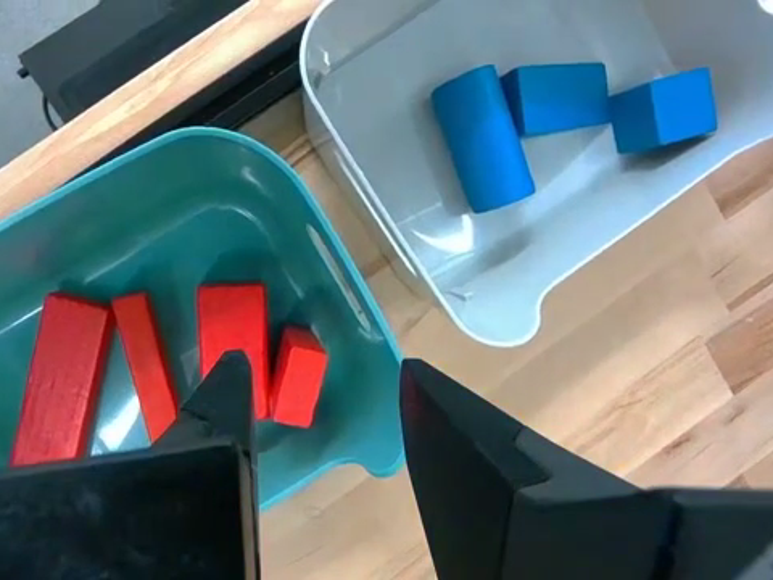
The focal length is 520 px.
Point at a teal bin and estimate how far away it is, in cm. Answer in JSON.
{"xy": [195, 211], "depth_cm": 24.5}
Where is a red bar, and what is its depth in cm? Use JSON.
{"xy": [73, 335], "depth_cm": 23.2}
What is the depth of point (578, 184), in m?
0.267
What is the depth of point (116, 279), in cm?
24.5
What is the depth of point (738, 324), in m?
0.289
